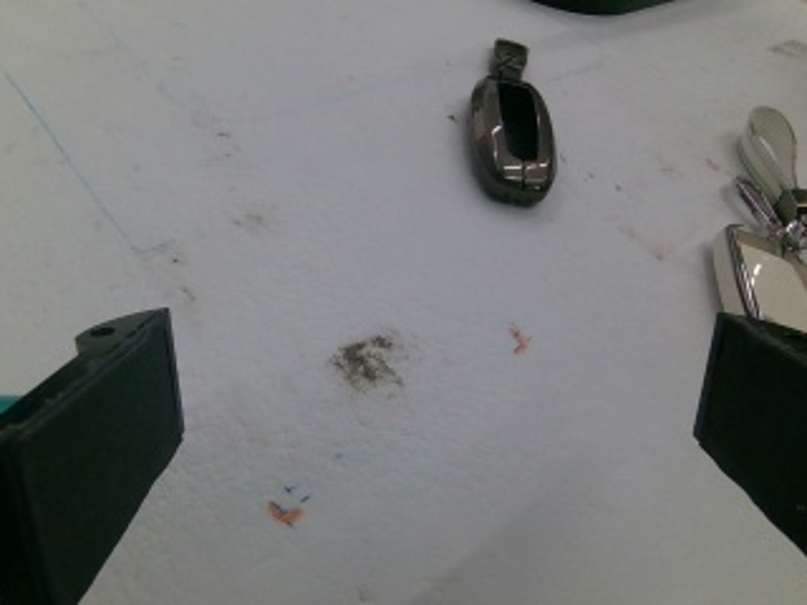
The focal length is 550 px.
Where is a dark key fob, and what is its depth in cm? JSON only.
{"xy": [510, 129], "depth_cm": 25.0}
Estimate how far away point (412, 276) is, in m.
0.204
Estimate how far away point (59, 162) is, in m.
0.210
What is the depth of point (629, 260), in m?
0.232
